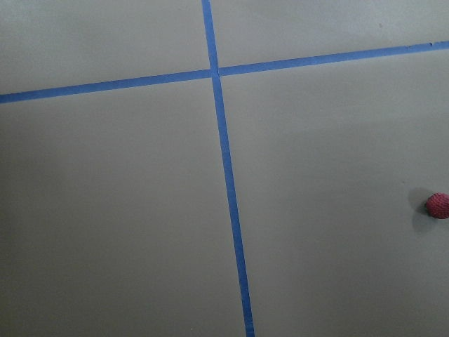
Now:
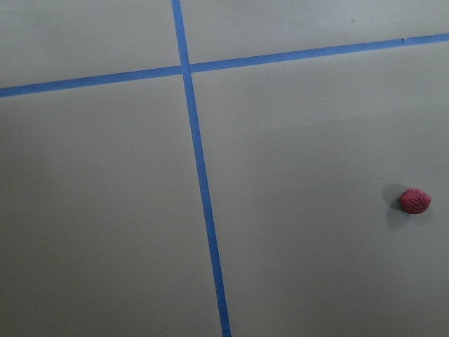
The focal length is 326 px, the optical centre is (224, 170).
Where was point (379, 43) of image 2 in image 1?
[406, 47]
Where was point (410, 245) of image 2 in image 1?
[436, 250]
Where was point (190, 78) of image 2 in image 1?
[219, 82]
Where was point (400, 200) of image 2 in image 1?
[427, 204]
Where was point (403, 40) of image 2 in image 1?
[431, 44]
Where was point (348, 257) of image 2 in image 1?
[372, 260]
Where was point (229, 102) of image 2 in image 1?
[256, 104]
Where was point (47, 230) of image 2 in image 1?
[80, 226]
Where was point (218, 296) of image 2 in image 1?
[242, 295]
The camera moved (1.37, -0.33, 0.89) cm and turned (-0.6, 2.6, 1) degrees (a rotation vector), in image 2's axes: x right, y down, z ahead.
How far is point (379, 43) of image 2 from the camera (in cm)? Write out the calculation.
Match in image 1: (406, 47)
Lens distortion: small
With the camera's turn undone = (406, 47) rotated by (0.6, -2.6, -1) degrees = (386, 43)
Disparity in x = 386 - 379 = 7 px, too small to triangulate
Estimated depth ≈ 39.6 cm
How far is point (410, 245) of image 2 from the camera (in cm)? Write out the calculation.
Match in image 1: (436, 250)
Lens distortion: small
With the camera's turn undone = (436, 250) rotated by (0.6, -2.6, -1) degrees = (416, 241)
Disparity in x = 416 - 410 = 6 px, too small to triangulate
Estimated depth ≈ 39.8 cm
